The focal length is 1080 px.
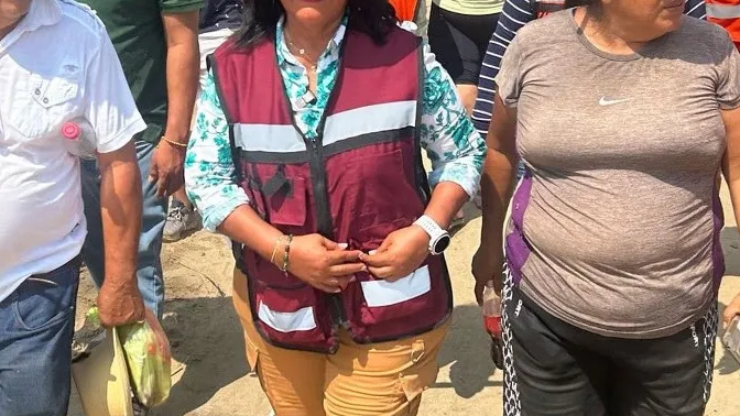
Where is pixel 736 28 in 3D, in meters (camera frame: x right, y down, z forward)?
(1.45, -0.72, 4.41)

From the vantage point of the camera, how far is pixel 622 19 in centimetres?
261

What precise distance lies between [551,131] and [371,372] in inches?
29.8

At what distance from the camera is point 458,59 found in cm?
560

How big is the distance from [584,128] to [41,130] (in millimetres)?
1318

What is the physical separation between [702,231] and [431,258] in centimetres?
66

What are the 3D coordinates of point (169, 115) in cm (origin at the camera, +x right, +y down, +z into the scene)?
(-73, -34, 386)

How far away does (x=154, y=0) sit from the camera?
3.83 meters

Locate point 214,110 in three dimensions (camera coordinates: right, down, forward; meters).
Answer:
(-0.40, -0.25, 2.72)

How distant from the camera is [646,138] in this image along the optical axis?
257cm

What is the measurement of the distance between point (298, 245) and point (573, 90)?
2.49ft

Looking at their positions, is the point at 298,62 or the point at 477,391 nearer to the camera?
the point at 298,62

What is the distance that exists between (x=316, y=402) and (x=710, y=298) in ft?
3.50

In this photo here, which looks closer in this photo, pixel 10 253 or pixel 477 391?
pixel 10 253

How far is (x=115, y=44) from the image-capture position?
12.7ft

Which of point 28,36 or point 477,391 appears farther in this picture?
point 477,391

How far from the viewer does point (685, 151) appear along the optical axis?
102 inches

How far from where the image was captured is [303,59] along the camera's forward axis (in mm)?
2728

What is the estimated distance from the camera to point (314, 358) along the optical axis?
2.91 m

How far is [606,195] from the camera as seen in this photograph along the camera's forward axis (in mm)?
2653

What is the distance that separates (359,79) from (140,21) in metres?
1.48
